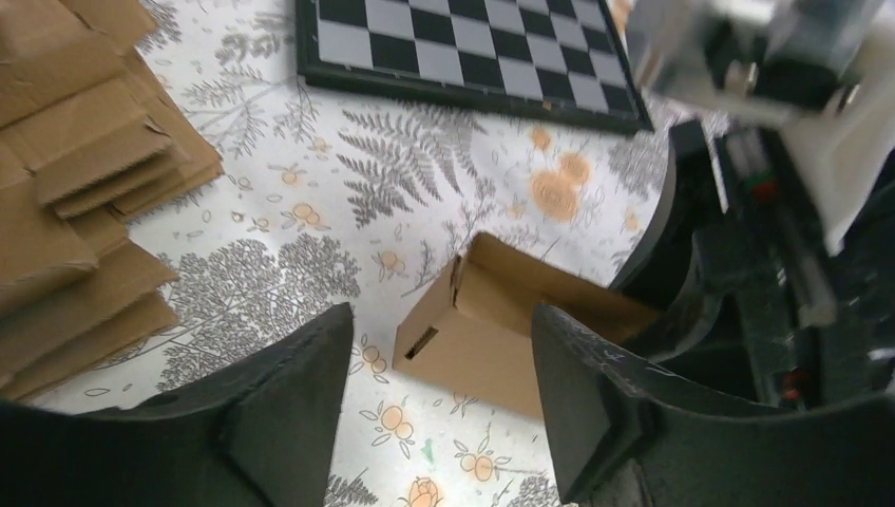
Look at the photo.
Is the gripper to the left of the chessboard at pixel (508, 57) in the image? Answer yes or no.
Yes.
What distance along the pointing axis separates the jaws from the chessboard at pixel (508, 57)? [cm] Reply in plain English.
For the fingertips to be even with the chessboard at pixel (508, 57), the arm must advance 28.9cm.
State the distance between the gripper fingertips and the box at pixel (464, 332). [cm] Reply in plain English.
The box at pixel (464, 332) sits 4.8cm from the gripper's fingertips.
